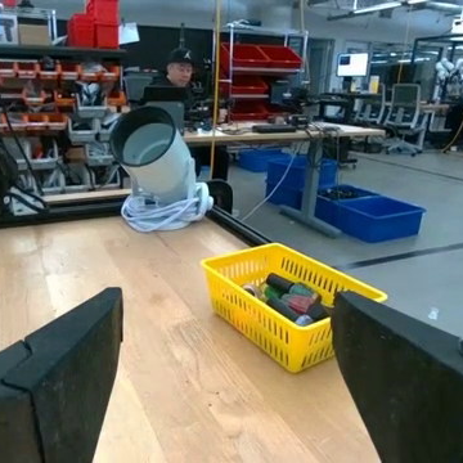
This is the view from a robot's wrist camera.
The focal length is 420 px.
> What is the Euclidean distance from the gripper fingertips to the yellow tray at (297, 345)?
10.2 inches
